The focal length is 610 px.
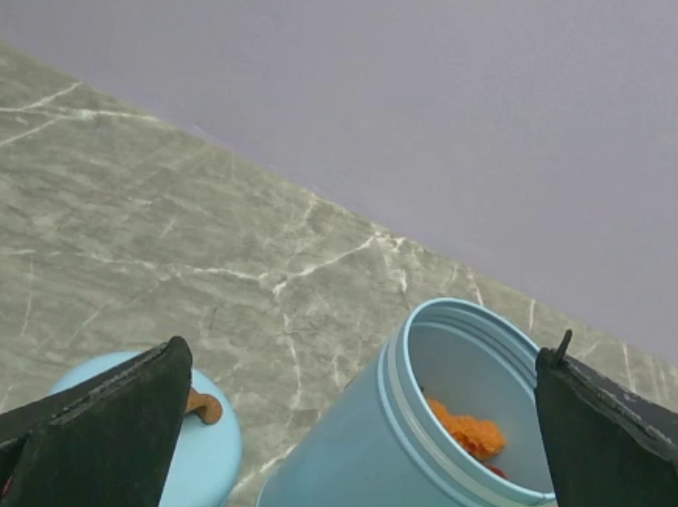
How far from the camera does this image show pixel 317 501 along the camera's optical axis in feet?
0.955

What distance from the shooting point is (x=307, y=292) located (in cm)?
49.9

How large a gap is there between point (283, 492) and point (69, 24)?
42.6 cm

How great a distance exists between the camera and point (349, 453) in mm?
270

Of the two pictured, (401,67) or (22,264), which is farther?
(401,67)

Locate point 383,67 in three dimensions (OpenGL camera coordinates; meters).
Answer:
(0.040, 0.163, -0.539)

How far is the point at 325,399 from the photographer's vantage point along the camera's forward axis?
426 mm

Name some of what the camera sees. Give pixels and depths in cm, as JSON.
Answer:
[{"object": "blue lid", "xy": [191, 453], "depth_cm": 31.9}, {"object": "blue tub", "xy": [371, 486], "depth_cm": 26.0}]

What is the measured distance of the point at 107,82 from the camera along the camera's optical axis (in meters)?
0.556

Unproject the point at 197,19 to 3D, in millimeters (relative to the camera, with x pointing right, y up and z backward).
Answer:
(-116, 194, -522)

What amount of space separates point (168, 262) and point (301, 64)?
0.216 metres

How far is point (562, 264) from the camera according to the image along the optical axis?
0.662 meters

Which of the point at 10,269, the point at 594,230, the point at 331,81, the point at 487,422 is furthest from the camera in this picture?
the point at 594,230

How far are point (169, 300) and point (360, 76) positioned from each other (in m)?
0.262

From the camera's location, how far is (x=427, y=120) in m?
0.567

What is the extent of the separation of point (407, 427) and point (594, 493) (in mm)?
145

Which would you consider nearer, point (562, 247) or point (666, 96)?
point (666, 96)

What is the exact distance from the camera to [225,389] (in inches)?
15.38
